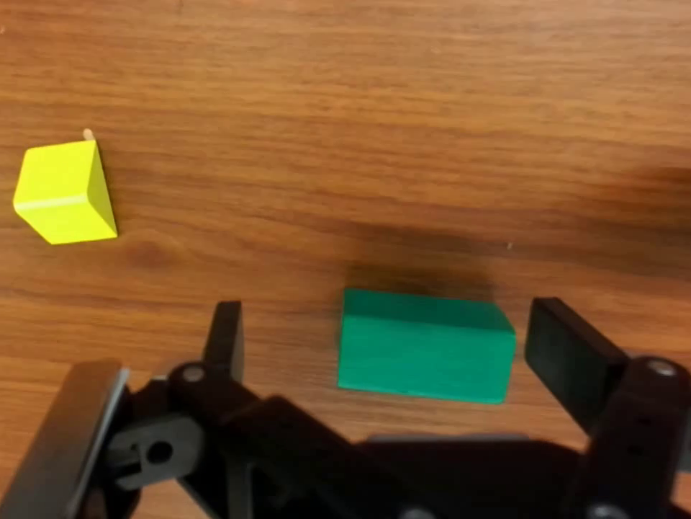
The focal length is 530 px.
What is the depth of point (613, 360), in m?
0.125
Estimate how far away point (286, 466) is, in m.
0.081
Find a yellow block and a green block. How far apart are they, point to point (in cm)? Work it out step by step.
Yellow block: pixel (60, 193), depth ≈ 19.1 cm
Green block: pixel (428, 347), depth ≈ 17.9 cm
Gap in the image plane ≈ 14.1 cm
Depth gap = 19.1 - 17.9 = 1.2 cm
Straight-line distance = √(gap in the image plane² + depth gap²) = √(14.1² + 1.2²) = 14.2 cm
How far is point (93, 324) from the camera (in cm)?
22.8
